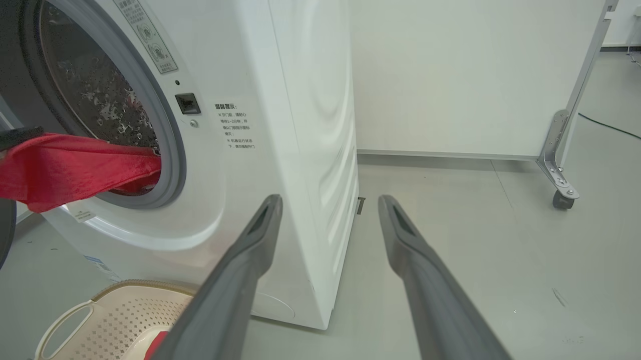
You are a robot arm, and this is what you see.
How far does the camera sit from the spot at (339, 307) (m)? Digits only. 0.551
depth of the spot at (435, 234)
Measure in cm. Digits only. 68.0
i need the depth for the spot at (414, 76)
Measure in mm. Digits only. 733
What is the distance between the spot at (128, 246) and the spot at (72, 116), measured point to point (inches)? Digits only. 10.0
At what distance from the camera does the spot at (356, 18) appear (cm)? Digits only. 68.4
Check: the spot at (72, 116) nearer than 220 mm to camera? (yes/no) no
